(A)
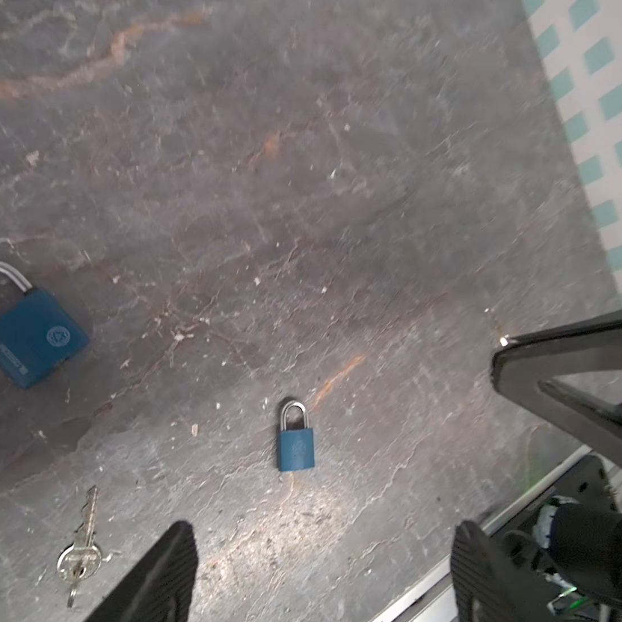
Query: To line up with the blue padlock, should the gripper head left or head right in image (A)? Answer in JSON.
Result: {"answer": "left"}
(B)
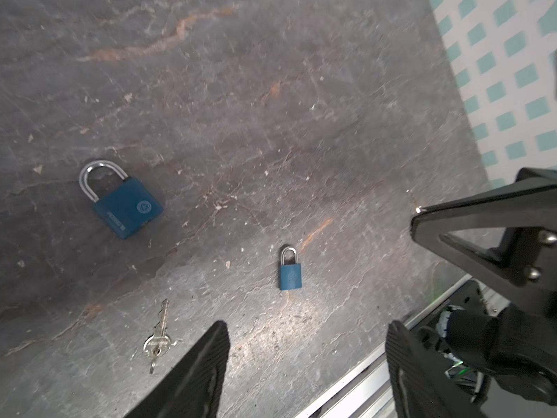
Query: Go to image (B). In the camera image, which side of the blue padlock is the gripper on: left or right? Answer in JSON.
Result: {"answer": "right"}
